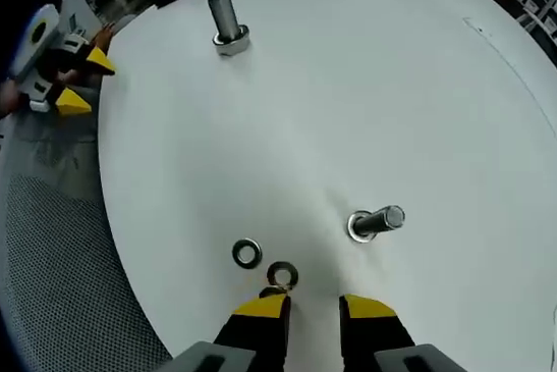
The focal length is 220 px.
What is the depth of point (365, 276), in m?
0.130
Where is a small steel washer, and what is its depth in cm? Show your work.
Position in the image: (243, 244)
Edge pixels: (247, 238), (247, 268)
Apparent size = 268 − 238 = 30 px
True size ≈ 2.0 cm
Depth = focal length × true size / apparent size = 220 × 2.0 / 30 = 14.7 cm
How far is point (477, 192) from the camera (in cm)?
13.8
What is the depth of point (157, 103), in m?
0.160
